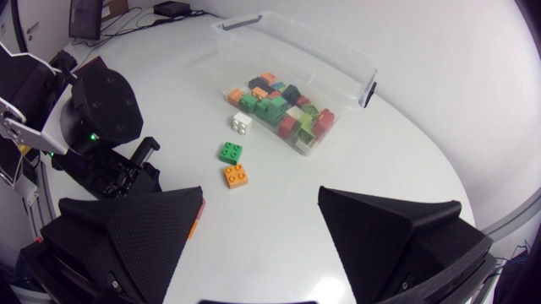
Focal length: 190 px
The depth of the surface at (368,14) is 419 mm.
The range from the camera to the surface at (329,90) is 221 mm.
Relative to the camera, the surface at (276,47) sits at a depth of 418 mm.
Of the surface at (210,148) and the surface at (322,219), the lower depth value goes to the surface at (322,219).
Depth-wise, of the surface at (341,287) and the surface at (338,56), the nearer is the surface at (341,287).
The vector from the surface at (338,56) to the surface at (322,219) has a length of 316 mm.
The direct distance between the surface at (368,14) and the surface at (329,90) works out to 447 mm.
